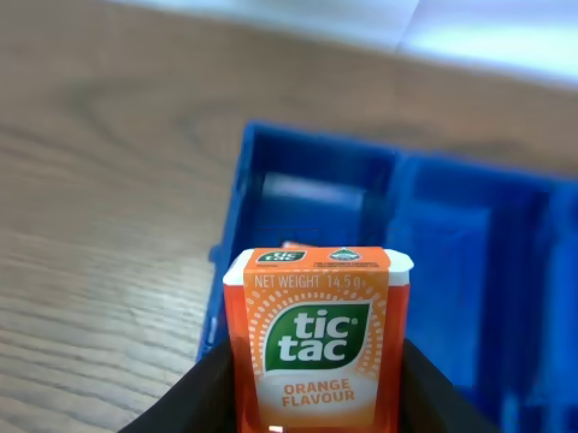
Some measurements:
In camera coordinates, the orange candy box seen at x=318, y=337 has a depth of 7.9 centimeters.
In camera coordinates, the spot at x=548, y=108 has a depth of 35.8 centimeters.
In camera coordinates, the spot at x=163, y=104 has a depth of 33.9 centimeters.
In camera coordinates, the spot at x=12, y=309 has a depth of 29.8 centimeters.
In camera coordinates, the spot at x=540, y=197 has a depth of 25.7 centimeters.
In camera coordinates, the spot at x=76, y=93 has a depth of 33.8 centimeters.
